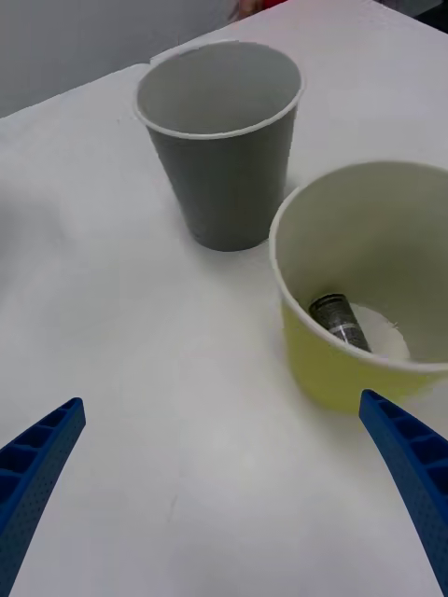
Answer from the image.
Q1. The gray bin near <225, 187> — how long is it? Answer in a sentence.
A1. Physically, the gray bin near <225, 187> is about 26.6 cm in length.

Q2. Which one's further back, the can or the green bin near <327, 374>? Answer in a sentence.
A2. Measured from the camera, the farther of the can and the green bin near <327, 374> is the can.

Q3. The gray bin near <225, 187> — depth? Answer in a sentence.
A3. Measured from the camera, the gray bin near <225, 187> is 44.7 cm away.

